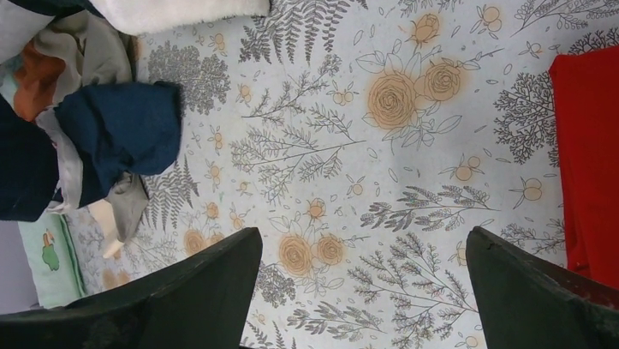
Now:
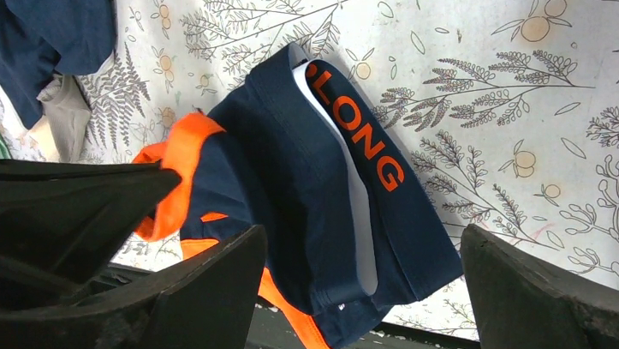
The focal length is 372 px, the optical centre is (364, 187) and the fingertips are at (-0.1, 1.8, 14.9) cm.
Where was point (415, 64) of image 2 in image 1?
[391, 188]
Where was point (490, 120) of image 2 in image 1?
[440, 227]
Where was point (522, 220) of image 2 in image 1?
[465, 295]
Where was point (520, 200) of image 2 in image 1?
[463, 281]
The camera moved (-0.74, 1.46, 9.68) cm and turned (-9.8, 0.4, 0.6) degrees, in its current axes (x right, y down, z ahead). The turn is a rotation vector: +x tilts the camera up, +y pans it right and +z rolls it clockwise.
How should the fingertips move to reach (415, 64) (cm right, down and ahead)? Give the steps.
In image 1: (391, 188)
Lens distortion: small
Corrected for the turn = (391, 188) rotated by (9.8, -0.4, -0.6) degrees = (388, 124)
Shift in y = 124 - 64 = 60 px
Pixels from centre = 124 - 187 = -63 px
Depth = (focal length * move down - pixels from centre * move ahead) / shift = (372 * 1.46 - (-63) * 9.68) / 60 = (543.12 - (-609.84)) / 60 = 1152.96 / 60 = 19.2 cm
Right of the camera = (x - centre x) * depth / focal length = (415 - 364) * 19.2 / 372 = 2.6 cm
Down from the camera = (y - centre y) * depth / focal length = (64 - 187) * 19.2 / 372 = -6.3 cm
From the fingertips = (right, down, depth) - fingertips = (2.6, -6.3, 19.2) - (-0.1, 1.8, 14.9) = (2.7, -8.1, 4.3) cm
Between the fingers? no
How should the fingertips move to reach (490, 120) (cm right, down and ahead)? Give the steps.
In image 1: (440, 227)
Lens distortion: small
Corrected for the turn = (440, 227) rotated by (9.8, -0.4, -0.6) degrees = (437, 162)
Shift in x = 437 - 490 = -53 px
Pixels from centre = 437 - 364 = 73 px
Depth = (focal length * move right - pixels from centre * move ahead) / shift = (372 * (-0.74) - 73 * 9.68) / (-53) = (-275.28 - 706.64) / (-53) = -981.92 / (-53) = 18.5 cm
Right of the camera = (x - centre x) * depth / focal length = (490 - 364) * 18.5 / 372 = 6.3 cm
Down from the camera = (y - centre y) * depth / focal length = (120 - 187) * 18.5 / 372 = -3.3 cm
From the fingertips = (right, down, depth) - fingertips = (6.3, -3.3, 18.5) - (-0.1, 1.8, 14.9) = (6.4, -5.1, 3.6) cm
Between the fingers? no
